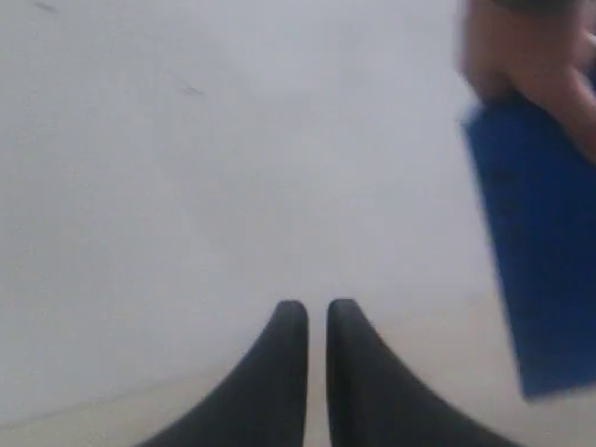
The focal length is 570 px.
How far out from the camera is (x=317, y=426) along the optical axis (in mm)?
89

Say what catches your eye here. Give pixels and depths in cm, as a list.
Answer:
- blue binder [586, 236]: 27.7 cm

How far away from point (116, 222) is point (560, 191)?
1.454ft

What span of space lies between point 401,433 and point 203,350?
63.2 cm

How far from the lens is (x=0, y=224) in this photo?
0.555m

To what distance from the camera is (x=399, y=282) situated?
2.395 feet

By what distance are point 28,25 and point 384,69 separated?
34.9 cm

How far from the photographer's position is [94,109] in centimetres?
54.3

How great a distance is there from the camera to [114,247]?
59.7 cm

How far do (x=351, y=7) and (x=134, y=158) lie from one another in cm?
27.1

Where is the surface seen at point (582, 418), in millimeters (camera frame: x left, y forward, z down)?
(-278, 556, 190)

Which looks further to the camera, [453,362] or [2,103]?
[453,362]

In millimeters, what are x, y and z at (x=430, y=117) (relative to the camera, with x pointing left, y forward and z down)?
(-155, 660, -125)

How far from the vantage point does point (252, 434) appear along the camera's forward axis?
6.6cm

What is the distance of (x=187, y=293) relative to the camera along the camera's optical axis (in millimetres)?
641

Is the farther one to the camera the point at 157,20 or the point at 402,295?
the point at 402,295

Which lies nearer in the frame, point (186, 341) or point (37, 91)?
point (37, 91)

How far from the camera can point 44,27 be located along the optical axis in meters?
0.506
